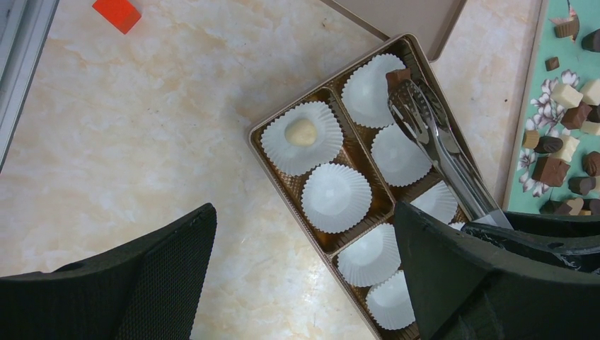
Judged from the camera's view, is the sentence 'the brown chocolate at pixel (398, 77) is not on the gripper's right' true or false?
false
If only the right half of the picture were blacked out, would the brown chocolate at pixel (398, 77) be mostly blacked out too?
yes
